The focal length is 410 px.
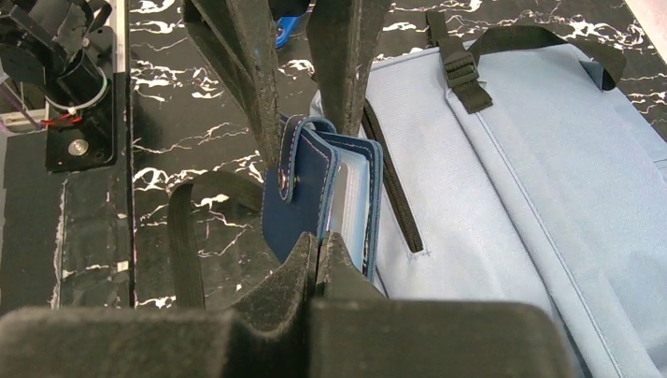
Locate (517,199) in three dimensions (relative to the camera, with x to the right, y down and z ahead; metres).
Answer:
(0.163, 0.010, 0.354)

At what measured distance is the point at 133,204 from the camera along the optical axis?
429 millimetres

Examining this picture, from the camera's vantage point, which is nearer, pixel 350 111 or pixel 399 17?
pixel 350 111

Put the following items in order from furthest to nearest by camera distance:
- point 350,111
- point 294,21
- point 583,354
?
point 294,21 → point 583,354 → point 350,111

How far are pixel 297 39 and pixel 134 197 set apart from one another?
0.279m

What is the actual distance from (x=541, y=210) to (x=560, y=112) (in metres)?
0.112

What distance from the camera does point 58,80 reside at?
410mm

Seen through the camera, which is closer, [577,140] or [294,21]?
[577,140]

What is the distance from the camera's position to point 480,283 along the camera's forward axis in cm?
34.3

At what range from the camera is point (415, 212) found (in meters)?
0.364

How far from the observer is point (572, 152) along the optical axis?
369 millimetres

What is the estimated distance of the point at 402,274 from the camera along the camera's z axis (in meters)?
0.349

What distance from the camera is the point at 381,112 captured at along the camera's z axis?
404 millimetres

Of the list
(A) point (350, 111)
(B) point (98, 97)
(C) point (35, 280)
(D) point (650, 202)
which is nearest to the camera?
(A) point (350, 111)

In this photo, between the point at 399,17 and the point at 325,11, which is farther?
the point at 399,17

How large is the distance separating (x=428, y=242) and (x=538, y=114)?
0.171m

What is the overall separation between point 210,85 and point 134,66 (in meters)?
0.097

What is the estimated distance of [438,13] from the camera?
559 mm

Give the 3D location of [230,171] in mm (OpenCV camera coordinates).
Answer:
(-113, -19, 447)

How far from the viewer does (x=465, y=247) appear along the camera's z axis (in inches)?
13.86

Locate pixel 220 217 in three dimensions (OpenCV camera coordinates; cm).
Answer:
(-11.7, 3.0, 42.5)

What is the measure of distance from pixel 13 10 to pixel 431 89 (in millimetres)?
373

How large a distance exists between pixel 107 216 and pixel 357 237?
363mm
